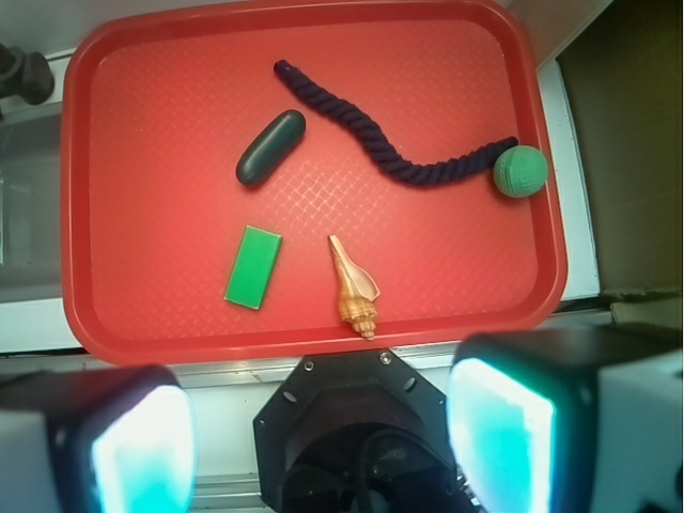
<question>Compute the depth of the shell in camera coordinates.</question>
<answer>25.5cm.</answer>
